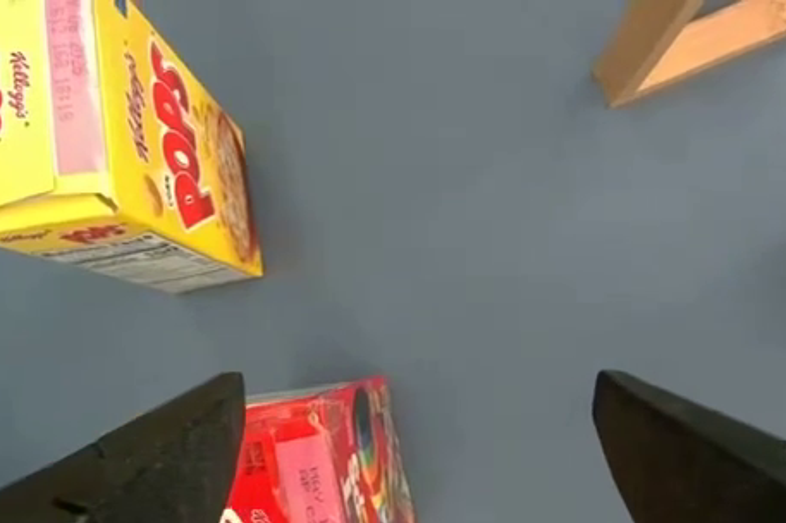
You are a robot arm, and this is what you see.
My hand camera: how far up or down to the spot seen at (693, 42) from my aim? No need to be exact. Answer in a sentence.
Offset is 8cm up.
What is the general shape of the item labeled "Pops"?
A rectangular box.
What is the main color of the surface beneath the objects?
Bluish grey.
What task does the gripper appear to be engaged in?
The gripper appears to be positioned to pick up or arrange small packaged items on the surface.
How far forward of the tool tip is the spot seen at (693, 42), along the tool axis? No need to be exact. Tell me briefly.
Estimated 16cm.
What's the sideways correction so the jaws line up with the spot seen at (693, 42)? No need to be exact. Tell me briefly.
From here, 12cm right.
